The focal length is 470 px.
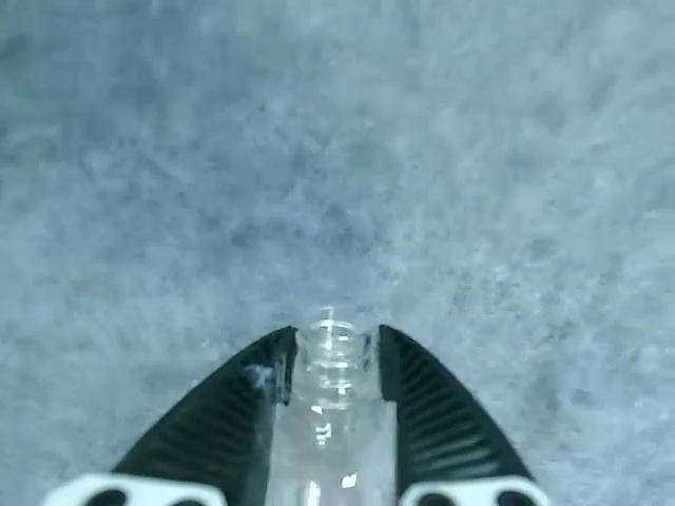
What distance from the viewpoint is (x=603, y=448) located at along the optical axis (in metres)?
0.151

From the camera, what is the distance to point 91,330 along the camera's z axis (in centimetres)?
13.5

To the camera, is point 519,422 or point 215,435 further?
point 519,422

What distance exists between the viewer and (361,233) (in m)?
0.125

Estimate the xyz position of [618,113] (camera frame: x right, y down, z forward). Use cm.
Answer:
(6.4, -3.4, 11.4)

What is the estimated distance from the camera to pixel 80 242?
0.125 m

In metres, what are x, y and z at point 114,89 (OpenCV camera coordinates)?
(-0.055, -0.038, 0.111)

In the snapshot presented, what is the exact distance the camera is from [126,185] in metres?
0.120

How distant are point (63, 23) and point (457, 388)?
11.8 cm

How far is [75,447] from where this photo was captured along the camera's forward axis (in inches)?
5.97

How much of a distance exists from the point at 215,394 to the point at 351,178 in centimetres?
5.9

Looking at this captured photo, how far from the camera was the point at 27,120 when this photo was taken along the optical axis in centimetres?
11.4

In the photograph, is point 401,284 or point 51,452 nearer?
point 401,284

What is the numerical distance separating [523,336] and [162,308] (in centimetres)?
10.2

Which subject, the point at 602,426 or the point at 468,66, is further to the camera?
the point at 602,426

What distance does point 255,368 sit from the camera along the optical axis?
4.15 inches

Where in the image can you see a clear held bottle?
(332, 423)

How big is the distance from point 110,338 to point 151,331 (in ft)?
0.040
